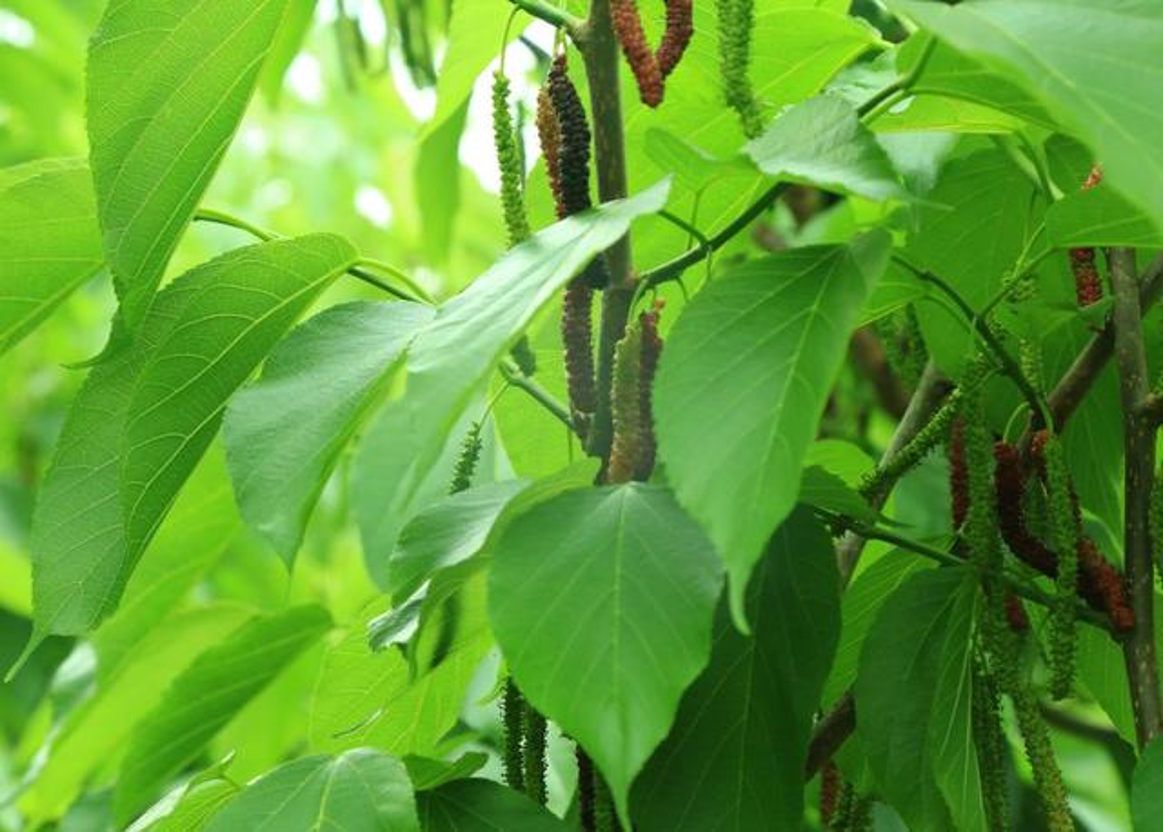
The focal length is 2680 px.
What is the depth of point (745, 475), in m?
0.695
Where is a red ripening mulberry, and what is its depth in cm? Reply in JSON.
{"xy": [1089, 562], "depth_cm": 86.8}
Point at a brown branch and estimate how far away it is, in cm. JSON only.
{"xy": [900, 438], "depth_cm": 98.7}
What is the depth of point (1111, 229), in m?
0.838
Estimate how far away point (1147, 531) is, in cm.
88.0
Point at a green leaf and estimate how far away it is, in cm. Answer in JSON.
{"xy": [159, 420], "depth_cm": 85.0}
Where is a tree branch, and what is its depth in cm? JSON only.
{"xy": [1136, 496], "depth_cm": 88.0}
